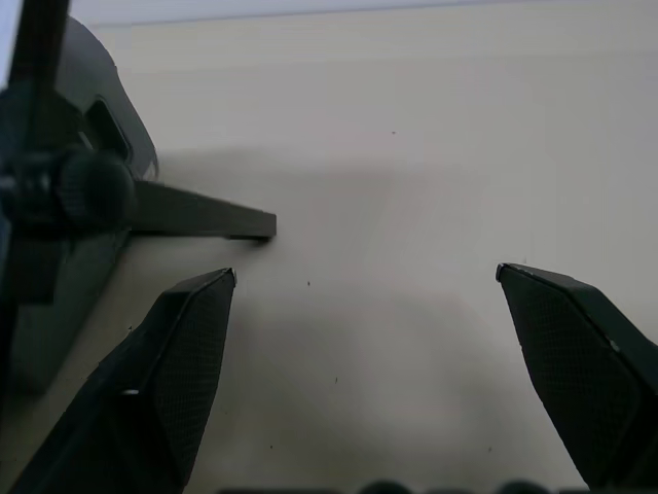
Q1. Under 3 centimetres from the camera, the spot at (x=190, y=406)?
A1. Nope.

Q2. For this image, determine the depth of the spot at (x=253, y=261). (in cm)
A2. 14.2 centimetres.

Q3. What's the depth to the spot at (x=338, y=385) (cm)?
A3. 10.7 centimetres.

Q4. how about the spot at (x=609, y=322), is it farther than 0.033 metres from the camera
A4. Yep.

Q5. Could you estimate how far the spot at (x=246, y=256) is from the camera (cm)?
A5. 14.4 centimetres.

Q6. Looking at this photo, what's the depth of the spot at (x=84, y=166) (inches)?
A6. 2.5 inches.

